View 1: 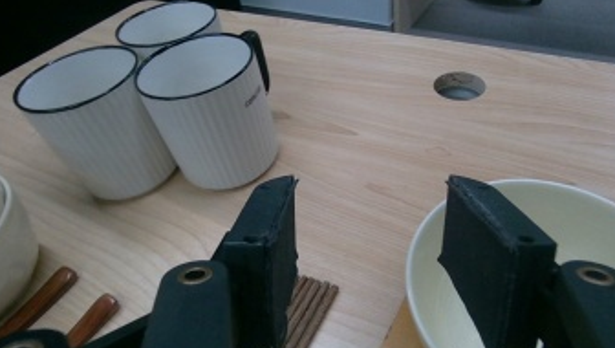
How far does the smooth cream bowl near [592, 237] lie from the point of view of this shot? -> I'd estimate 19.1 cm.
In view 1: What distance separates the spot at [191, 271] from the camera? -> 7.0 cm from the camera.
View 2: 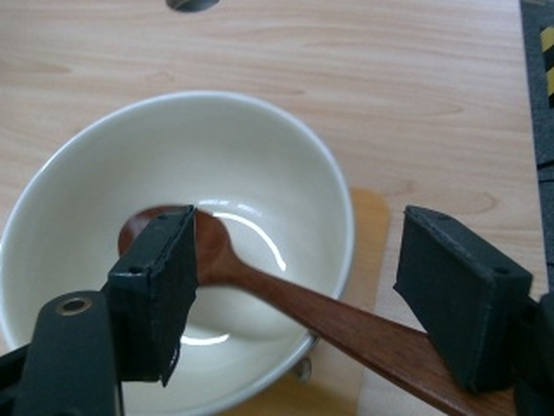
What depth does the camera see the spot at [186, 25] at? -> Somewhere near 29.2 cm.
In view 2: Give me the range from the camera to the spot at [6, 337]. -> I'd say 10.9 cm.
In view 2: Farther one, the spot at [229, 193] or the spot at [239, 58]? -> The spot at [239, 58] lies farther out.
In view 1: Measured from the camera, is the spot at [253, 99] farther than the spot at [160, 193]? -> no
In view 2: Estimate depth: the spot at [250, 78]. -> Somewhere near 25.7 cm.
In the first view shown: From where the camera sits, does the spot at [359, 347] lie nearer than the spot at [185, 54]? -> yes
